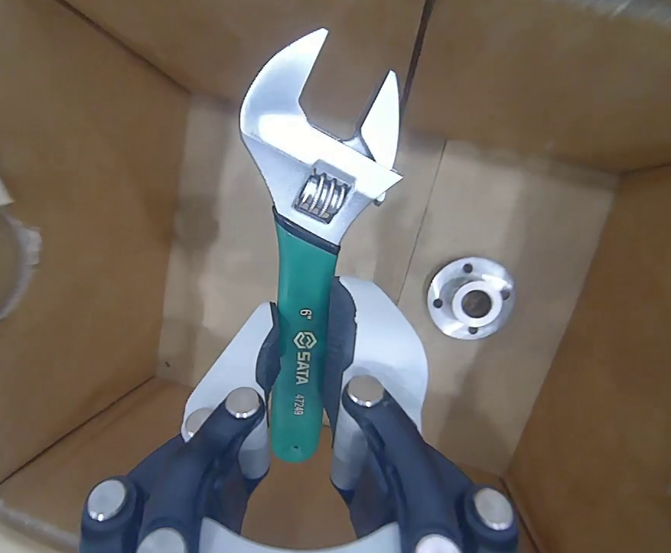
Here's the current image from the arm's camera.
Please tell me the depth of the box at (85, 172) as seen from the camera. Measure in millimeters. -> roughly 176 mm
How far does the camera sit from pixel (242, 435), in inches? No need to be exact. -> roughly 3 in
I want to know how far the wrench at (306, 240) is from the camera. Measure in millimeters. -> roughly 115 mm
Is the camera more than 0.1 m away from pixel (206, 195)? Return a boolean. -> true
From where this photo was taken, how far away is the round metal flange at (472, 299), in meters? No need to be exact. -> roughly 0.24 m
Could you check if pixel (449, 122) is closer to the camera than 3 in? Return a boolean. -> false
